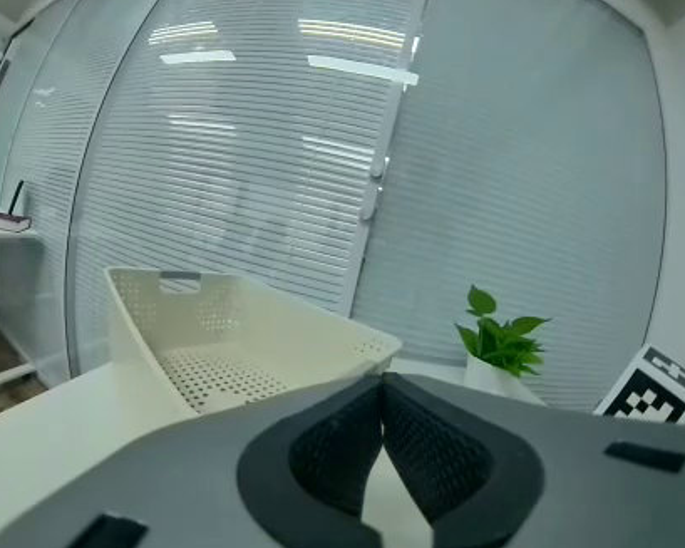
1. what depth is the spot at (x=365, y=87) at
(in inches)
22.5 inches.
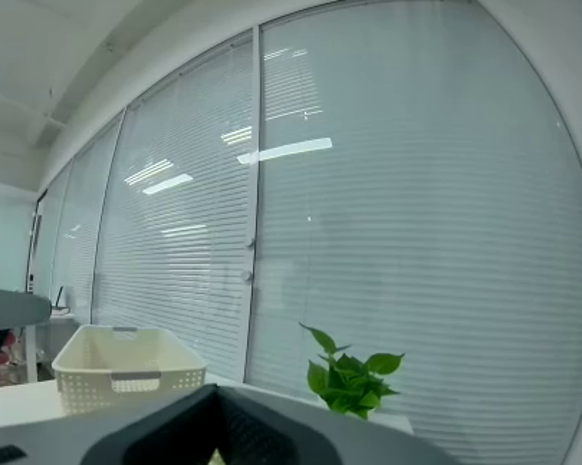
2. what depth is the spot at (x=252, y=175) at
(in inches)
29.5 inches.
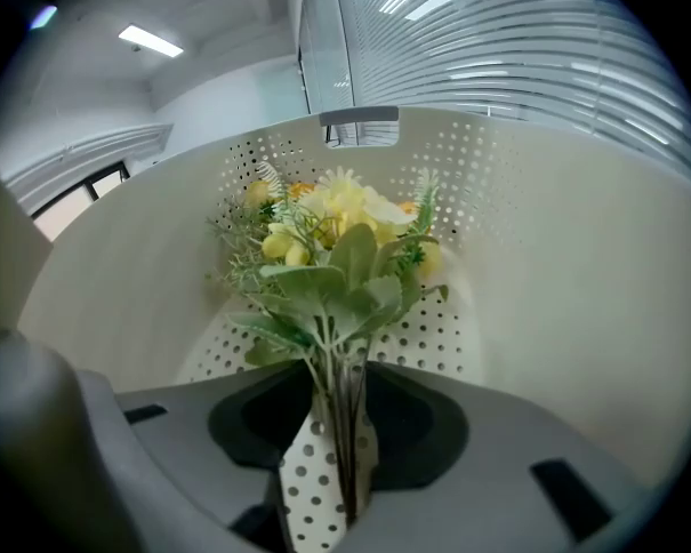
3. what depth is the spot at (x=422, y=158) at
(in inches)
5.2 inches.
